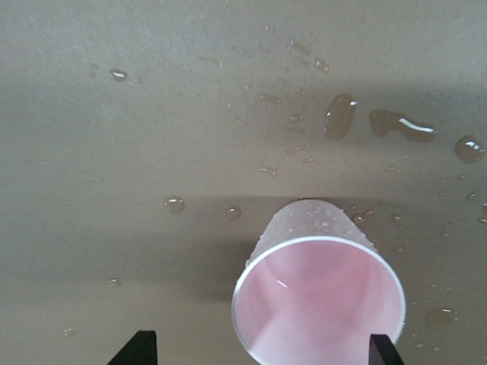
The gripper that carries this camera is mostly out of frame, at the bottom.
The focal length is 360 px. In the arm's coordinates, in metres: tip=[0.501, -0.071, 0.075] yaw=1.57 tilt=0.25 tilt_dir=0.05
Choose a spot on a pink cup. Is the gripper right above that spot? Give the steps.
Pink cup: pixel (282, 320)
Going straight down, the gripper lands at: (266, 317)
Offset right in the picture ≈ 0.008 m
Offset up in the picture ≈ -0.009 m
Picture right, in the arm's axes = (cos(yaw), sin(yaw)) = (cos(1.57), sin(1.57)) = (0.001, 1.000)
Picture up, in the arm's axes = (-sin(yaw), cos(yaw)) = (-1.000, 0.001)
Move = offset right · picture right + offset up · picture up = 0.008 · (0.001, 1.000) + (-0.009) · (-1.000, 0.001) = (0.009, 0.008) m
Target = tip + move = (0.501, -0.071) + (0.009, 0.008) = (0.510, -0.063) m
Length of the move = √(0.009² + 0.008²) = 0.012 m
Lined up (within 0.02 m)? 0.012 < 0.02, so yes
